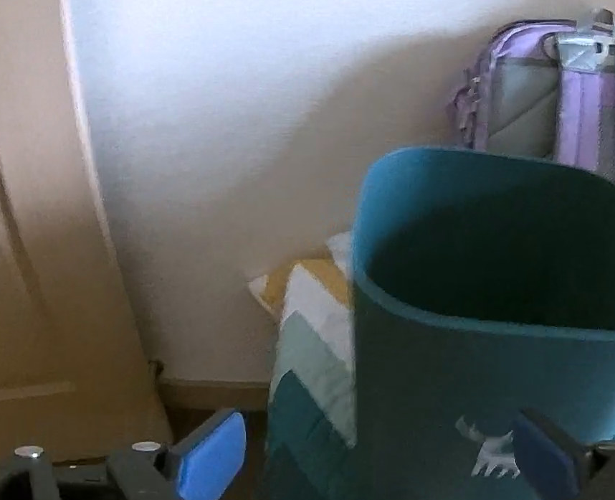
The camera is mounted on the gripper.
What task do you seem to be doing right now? Possibly approaching a bin with an open gripper
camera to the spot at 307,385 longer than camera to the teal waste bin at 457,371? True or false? True
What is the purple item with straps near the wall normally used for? Carrying belongings on your back
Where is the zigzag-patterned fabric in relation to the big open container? The zigzag-patterned fabric is next to the container, on its left.
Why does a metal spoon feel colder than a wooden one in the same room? Metal conducts heat away from your hand faster than wood does.
